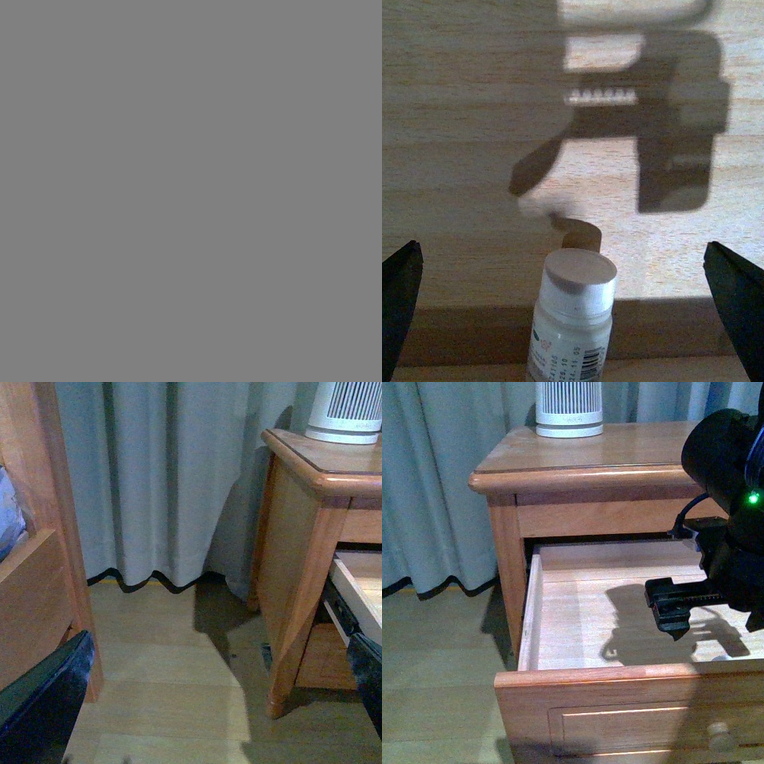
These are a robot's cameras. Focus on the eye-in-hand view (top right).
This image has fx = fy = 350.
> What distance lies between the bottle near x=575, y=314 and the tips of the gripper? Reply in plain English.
The Euclidean distance from the gripper fingertips to the bottle near x=575, y=314 is 0.028 m.
